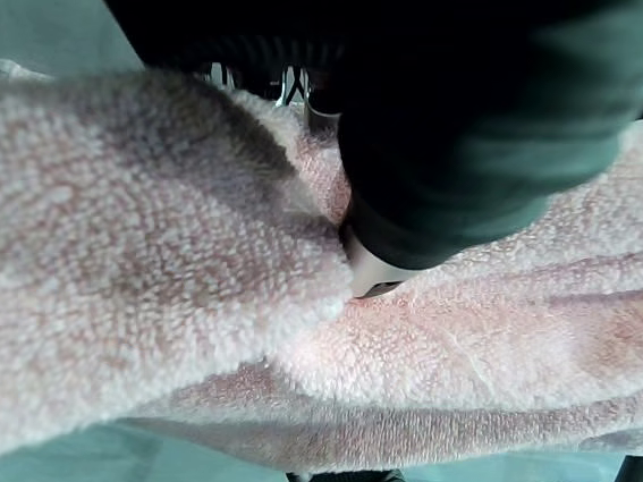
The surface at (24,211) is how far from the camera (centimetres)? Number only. 9.7
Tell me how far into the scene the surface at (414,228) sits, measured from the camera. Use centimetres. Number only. 7.6
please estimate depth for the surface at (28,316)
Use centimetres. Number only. 9.7
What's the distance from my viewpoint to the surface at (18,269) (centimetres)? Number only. 9.8
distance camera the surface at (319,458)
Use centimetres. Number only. 12.7
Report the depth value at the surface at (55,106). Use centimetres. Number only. 9.7
